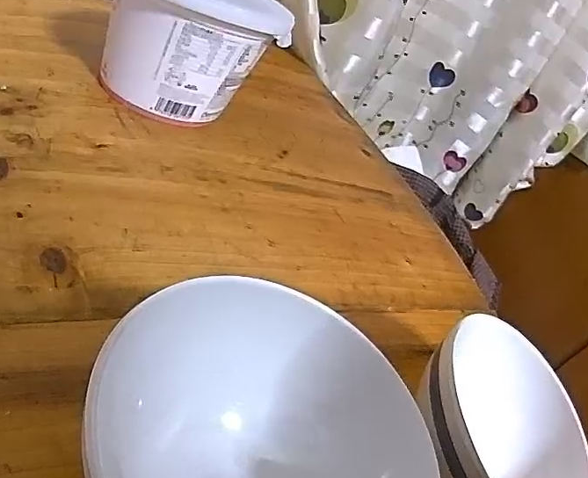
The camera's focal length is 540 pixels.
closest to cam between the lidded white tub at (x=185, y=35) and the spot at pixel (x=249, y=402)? spot at pixel (x=249, y=402)
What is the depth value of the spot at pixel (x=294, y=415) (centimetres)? 17.6
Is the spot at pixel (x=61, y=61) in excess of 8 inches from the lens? Yep.
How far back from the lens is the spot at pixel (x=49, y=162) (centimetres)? 25.4
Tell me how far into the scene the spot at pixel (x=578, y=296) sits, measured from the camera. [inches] 35.7
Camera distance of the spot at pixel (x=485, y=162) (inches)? 36.9
